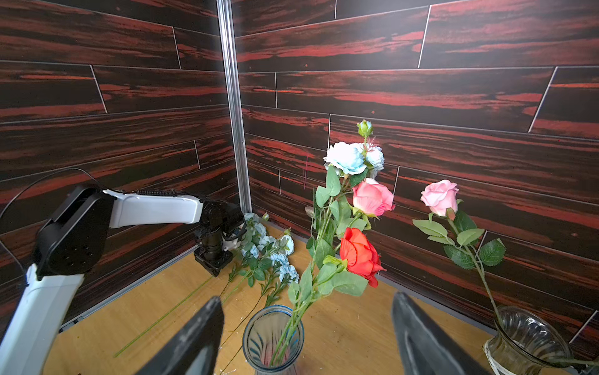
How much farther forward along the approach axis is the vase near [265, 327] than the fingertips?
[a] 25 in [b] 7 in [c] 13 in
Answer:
[b]
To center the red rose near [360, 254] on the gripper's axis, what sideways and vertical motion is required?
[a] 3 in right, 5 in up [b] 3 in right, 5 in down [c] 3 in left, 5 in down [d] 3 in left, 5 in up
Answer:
[b]
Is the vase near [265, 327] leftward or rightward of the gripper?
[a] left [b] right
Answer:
[a]
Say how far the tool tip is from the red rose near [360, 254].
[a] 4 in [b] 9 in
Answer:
[b]
